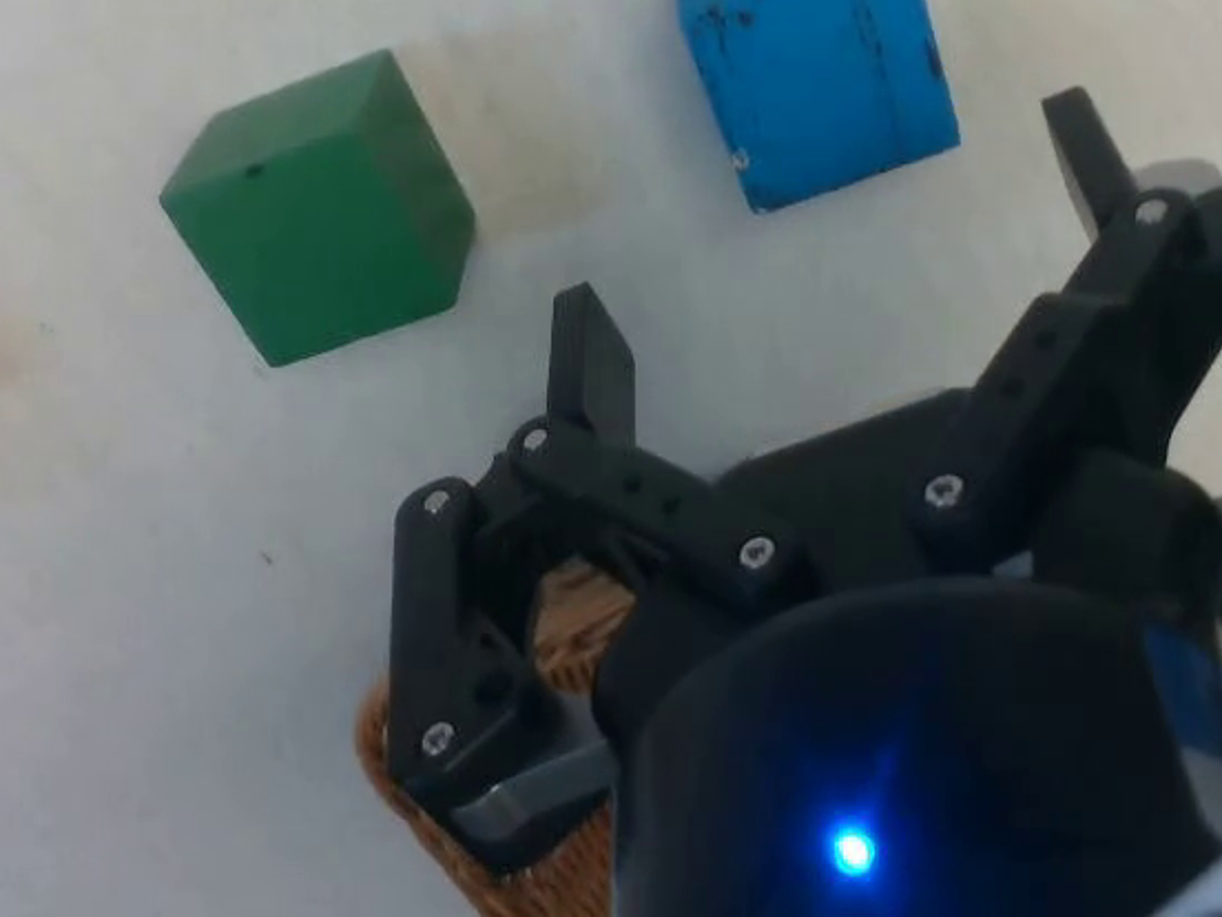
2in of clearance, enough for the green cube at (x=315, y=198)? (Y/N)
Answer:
N.
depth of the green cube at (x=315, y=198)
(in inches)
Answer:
Approximately 12in.
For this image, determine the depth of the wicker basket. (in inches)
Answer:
It's about 14in away.
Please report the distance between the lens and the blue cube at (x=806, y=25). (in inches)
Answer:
11in or so.
